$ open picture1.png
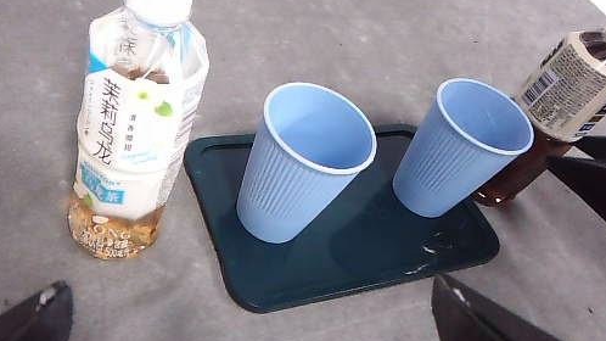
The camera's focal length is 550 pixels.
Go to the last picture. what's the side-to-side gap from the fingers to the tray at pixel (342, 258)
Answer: Right: 7.0 centimetres
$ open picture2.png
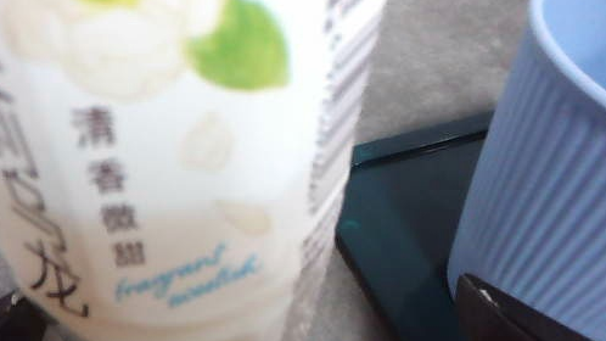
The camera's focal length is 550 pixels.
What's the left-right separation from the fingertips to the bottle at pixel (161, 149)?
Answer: Left: 1.1 centimetres
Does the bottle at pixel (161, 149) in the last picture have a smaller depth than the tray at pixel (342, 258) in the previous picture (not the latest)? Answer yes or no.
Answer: Yes
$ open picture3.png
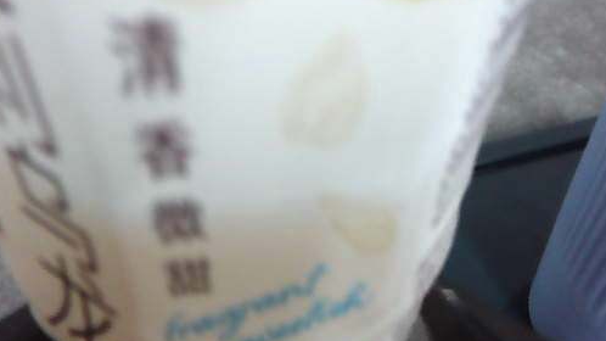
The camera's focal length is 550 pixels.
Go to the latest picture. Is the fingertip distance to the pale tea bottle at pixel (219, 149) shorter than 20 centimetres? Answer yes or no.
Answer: Yes
